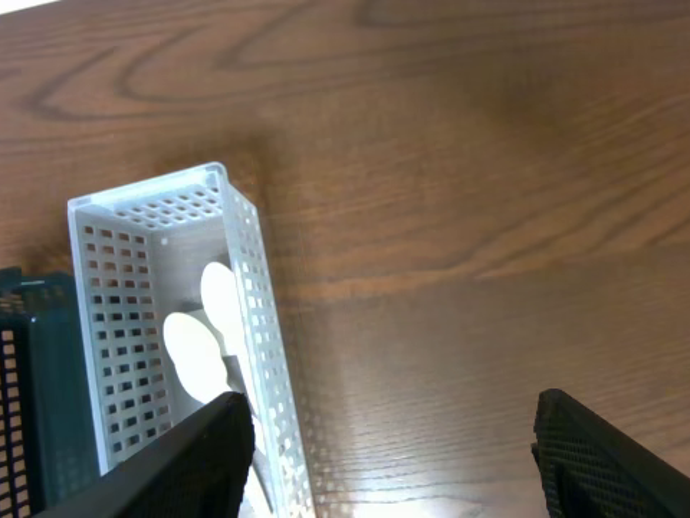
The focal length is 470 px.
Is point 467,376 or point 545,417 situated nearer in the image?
point 545,417

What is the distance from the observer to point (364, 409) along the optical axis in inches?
15.44

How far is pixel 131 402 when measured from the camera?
0.37 meters

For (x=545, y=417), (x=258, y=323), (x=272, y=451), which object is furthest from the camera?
(x=258, y=323)

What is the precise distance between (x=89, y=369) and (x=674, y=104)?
0.50m

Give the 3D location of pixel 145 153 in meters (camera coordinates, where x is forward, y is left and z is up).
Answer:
(0.457, 0.187, 0.100)

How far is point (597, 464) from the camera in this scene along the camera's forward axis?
0.07m

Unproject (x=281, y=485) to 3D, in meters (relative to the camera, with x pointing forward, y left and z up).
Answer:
(0.318, 0.042, -0.152)

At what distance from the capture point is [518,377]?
37.1cm

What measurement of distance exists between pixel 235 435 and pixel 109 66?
0.49 meters

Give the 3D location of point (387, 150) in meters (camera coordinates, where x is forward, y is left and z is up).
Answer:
(0.413, -0.039, 0.097)

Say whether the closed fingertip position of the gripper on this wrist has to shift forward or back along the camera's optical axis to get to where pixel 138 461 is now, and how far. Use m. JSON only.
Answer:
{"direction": "back", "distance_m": 0.027}

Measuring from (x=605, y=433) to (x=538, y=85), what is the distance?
1.289ft

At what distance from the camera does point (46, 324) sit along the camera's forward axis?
0.44m

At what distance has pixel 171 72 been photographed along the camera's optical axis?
46.1cm

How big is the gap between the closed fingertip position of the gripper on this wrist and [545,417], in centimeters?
3.2

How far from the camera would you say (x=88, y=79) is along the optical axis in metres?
0.48

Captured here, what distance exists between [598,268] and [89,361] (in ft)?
1.29

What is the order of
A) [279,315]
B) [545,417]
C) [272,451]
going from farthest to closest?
[279,315]
[272,451]
[545,417]

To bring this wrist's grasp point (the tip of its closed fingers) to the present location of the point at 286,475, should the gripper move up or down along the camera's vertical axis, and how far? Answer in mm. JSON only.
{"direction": "down", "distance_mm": 119}

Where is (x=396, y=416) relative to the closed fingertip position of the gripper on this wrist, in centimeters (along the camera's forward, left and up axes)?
(29.2, -3.5, -9.7)

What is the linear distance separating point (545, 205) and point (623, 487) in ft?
1.17

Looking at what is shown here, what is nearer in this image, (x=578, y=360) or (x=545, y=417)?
(x=545, y=417)

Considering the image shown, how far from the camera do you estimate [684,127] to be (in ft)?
1.20

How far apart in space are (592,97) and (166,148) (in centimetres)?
39.0

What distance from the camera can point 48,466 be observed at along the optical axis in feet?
1.39
